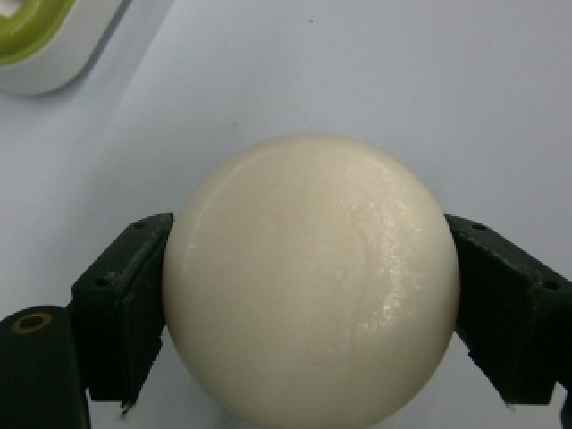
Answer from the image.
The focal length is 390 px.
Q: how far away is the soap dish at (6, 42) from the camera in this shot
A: 11.4 centimeters
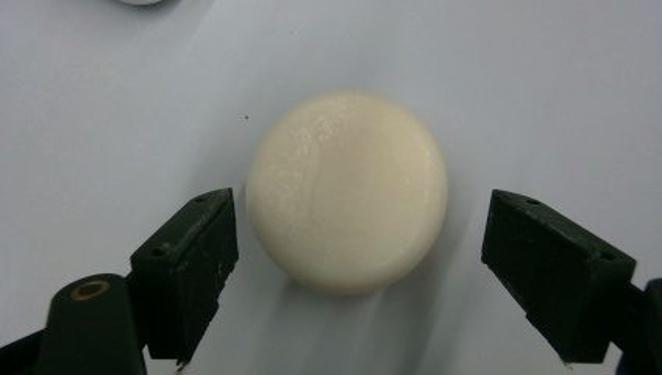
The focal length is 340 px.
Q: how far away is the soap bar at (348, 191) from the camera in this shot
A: 10.3 centimeters
